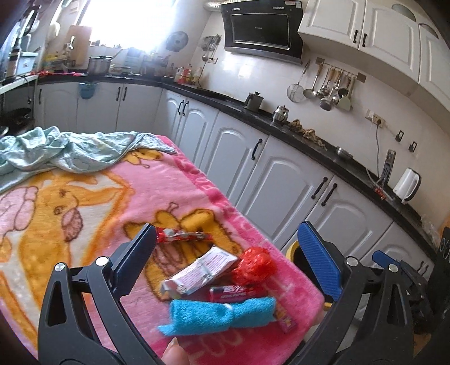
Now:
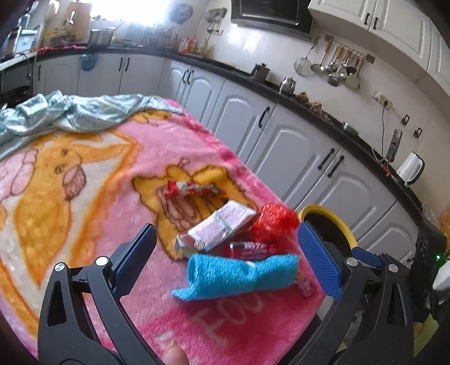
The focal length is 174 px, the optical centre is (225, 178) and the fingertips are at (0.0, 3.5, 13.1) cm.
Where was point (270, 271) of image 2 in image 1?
[245, 313]
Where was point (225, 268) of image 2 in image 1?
[200, 312]
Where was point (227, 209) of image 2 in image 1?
[209, 256]
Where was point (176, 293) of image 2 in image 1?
[161, 328]
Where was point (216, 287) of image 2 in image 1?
[191, 328]
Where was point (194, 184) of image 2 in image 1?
[180, 231]
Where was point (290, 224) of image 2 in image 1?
[267, 270]
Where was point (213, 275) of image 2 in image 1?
[189, 318]
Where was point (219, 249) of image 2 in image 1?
[200, 293]
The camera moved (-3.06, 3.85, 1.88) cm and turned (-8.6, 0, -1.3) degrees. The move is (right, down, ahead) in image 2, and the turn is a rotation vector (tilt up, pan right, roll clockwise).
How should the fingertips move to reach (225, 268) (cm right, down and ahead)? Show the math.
Same point in image 1: (200, 312)
Lens distortion: too large to triangulate
Estimated depth ≈ 15.1 cm
Right of the camera ≈ 0.0 cm
Down from the camera ≈ 8.7 cm
From the fingertips = (right, down, depth) - fingertips = (0.0, 8.7, 15.1) - (0.0, 3.5, 13.1) = (0.0, 5.2, 2.0) cm
Between the fingers? no
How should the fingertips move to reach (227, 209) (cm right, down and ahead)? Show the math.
Same point in image 1: (209, 256)
Lens distortion: small
Without the rotation = (209, 256) rotated by (8.6, 0, 1.3) degrees = (208, 226)
Parallax in x = 208 - 227 = -19 px
Pixels from centre = 208 - 225 = -17 px
Depth = (focal length · move right - pixels from centre · move ahead) / parallax = (174 · (-3.06) - (-17) · 1.88) / (-19) = (-532.44 - (-31.96)) / (-19) = -500.48 / (-19) = 26.3 cm
Right of the camera = (x - centre x) · depth / focal length = (227 - 225) · 26.3 / 174 = 0.3 cm
Down from the camera = (y - centre y) · depth / focal length = (209 - 178) · 26.3 / 174 = 4.7 cm
From the fingertips = (right, down, depth) - fingertips = (0.3, 4.7, 26.3) - (0.0, 3.5, 13.1) = (0.3, 1.2, 13.2) cm
Between the fingers? no
